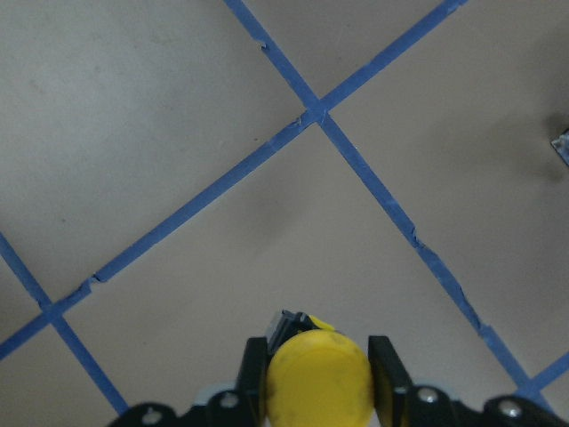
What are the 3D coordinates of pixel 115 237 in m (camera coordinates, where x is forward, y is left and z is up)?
(0.298, 0.123, -0.018)

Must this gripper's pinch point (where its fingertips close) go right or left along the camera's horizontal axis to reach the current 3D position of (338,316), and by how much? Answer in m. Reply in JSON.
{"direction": "right", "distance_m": 0.024}

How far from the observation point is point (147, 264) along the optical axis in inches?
11.69

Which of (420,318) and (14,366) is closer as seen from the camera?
(420,318)

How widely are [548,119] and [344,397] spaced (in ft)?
0.795

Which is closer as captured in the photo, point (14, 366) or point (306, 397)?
point (306, 397)

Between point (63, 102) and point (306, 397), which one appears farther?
point (63, 102)

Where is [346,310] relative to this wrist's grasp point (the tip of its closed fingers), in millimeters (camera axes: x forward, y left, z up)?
(128, -30, -9)

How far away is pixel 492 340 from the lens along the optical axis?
0.282m

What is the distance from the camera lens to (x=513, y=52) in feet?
0.907

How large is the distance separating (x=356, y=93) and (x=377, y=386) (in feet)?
0.659

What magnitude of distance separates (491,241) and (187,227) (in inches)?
8.28

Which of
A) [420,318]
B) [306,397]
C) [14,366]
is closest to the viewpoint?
[306,397]

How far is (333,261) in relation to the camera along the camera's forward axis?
288 millimetres

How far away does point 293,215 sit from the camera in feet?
0.948

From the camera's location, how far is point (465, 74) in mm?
279

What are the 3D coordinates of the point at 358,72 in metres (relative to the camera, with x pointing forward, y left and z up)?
(0.284, -0.050, 0.097)

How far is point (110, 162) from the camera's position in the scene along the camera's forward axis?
11.68 inches

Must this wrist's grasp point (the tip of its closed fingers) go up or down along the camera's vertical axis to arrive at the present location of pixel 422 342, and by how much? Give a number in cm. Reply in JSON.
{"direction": "down", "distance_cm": 3.2}

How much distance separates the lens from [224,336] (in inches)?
11.58

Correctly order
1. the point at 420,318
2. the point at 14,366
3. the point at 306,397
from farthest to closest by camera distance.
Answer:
the point at 14,366, the point at 420,318, the point at 306,397

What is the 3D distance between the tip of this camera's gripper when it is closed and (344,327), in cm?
13.3

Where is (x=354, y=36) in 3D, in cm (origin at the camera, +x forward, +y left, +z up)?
(28.3, -4.7, 12.2)

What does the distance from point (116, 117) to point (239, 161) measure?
0.094m

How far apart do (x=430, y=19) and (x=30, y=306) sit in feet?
1.149

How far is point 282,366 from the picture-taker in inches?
5.56

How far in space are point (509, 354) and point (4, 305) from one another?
363 millimetres
